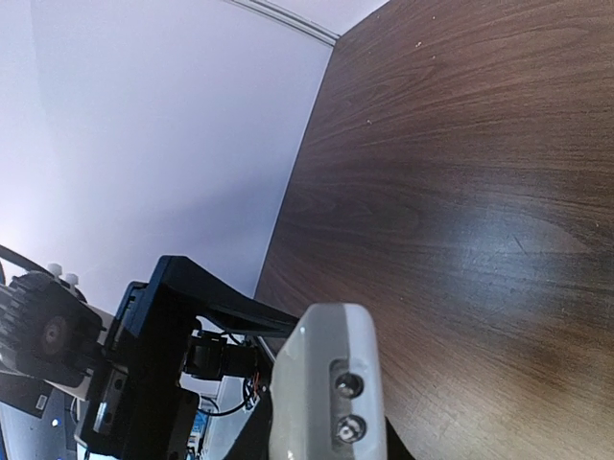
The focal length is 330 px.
How far do you reckon the spot at pixel (486,316) is from the spot at pixel (267,133)? I need it in mm. Around 640 millimetres, point to point.
Find the depth of the spot at pixel (271,138). I need it in mm. It's about 742 millimetres away.
Estimate depth: the spot at pixel (259,132). I need it in mm. 730 millimetres from the camera.
Which is further off, the spot at pixel (267,133) or the spot at pixel (50,364)? The farther one is the spot at pixel (267,133).
